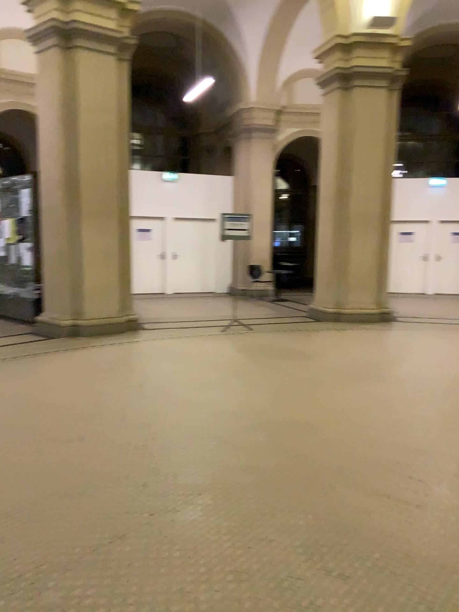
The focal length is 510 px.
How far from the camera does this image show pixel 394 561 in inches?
87.4

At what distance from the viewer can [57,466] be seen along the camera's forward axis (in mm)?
3059

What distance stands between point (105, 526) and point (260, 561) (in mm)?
770

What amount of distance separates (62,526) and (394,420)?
2.60 meters

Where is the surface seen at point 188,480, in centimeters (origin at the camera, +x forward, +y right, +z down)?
(290, -23, 104)

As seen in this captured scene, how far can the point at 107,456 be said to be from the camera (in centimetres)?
321

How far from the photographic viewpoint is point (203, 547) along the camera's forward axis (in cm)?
227

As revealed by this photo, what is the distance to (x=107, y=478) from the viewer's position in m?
2.92

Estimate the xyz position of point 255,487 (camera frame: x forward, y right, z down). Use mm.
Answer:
(2828, 152, 1051)

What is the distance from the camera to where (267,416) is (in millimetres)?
4012

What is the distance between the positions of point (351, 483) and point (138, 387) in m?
2.37

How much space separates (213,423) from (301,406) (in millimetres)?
841

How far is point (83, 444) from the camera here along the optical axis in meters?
3.38

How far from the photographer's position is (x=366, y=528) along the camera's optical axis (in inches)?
96.7

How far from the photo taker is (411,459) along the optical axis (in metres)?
3.28

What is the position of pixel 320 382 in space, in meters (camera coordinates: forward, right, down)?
(4.93, 0.89, 0.81)
